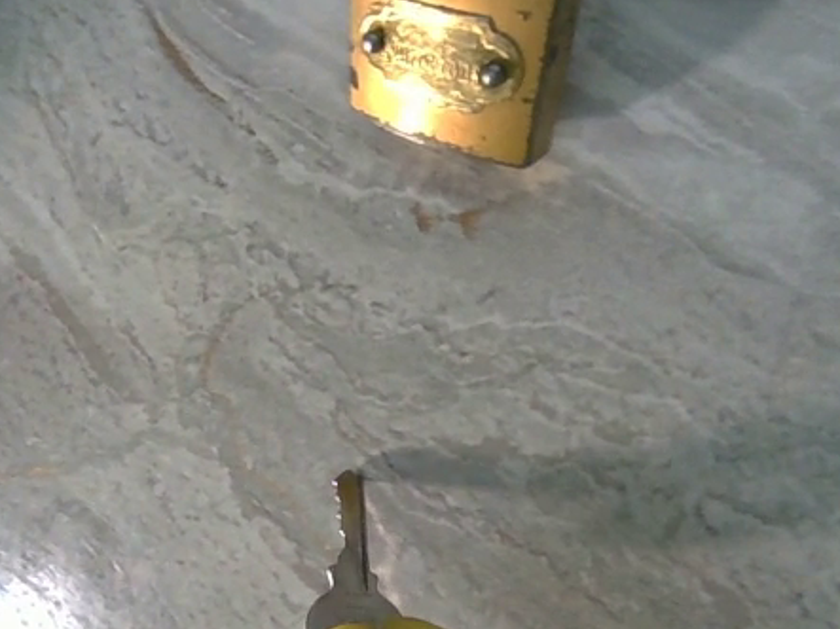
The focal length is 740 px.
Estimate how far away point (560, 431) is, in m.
0.108
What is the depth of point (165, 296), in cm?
14.1
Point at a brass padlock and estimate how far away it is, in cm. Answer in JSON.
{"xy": [463, 8], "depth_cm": 8.8}
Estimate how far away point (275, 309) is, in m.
0.129
